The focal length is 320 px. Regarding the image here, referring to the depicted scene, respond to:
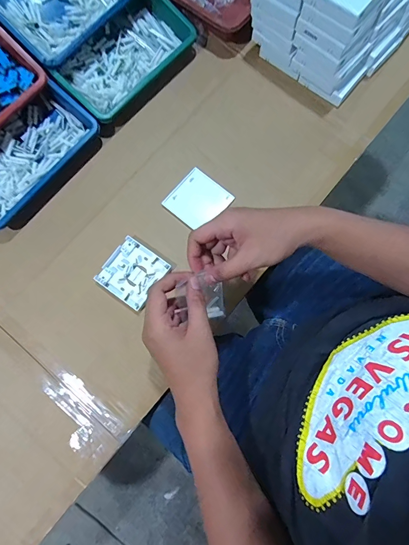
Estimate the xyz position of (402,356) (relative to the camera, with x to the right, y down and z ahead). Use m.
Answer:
(0.179, 0.076, 0.290)

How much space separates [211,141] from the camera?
1.805ft

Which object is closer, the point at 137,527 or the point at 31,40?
the point at 31,40

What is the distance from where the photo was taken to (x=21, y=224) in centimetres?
52.9

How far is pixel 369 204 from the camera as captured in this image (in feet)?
4.269

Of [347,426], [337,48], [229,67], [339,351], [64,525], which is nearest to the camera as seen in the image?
[347,426]

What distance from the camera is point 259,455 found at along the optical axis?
1.189ft

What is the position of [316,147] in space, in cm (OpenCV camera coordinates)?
(19.1, -21.5, 54.9)

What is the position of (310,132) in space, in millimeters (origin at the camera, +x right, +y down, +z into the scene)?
(182, -241, 553)

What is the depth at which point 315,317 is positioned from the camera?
420mm

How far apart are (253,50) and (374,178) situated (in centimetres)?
92.6

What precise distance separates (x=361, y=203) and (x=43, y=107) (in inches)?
46.63

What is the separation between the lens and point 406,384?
27.0 cm

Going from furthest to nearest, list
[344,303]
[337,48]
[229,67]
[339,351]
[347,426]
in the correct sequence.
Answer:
[229,67] > [337,48] > [344,303] > [339,351] > [347,426]

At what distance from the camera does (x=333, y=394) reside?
305mm

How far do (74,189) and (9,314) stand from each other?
0.720 ft

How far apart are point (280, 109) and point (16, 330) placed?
56.5cm

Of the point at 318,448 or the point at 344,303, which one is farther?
the point at 344,303

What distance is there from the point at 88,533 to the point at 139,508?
17.8 centimetres

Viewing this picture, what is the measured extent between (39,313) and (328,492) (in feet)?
1.422

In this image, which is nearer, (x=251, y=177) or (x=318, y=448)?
(x=318, y=448)

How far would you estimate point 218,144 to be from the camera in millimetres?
552

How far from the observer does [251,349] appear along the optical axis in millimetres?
446
